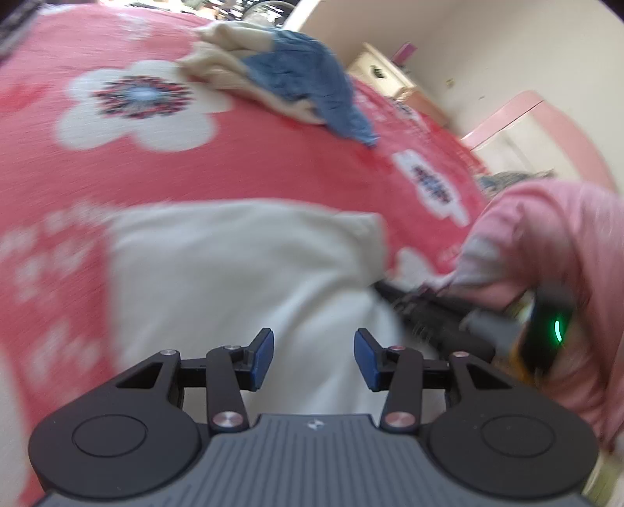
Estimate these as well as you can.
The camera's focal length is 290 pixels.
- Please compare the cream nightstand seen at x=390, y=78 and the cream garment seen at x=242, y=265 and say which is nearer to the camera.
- The cream garment
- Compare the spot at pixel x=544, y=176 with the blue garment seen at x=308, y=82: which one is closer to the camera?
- The blue garment seen at x=308, y=82
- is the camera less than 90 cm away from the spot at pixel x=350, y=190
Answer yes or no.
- Yes
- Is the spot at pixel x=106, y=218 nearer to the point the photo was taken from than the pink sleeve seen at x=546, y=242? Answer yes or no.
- Yes
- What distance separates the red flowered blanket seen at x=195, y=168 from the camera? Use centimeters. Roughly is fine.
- 26 cm
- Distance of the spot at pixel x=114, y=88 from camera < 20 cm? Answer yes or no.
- No
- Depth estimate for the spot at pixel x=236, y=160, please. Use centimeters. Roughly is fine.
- 30 cm
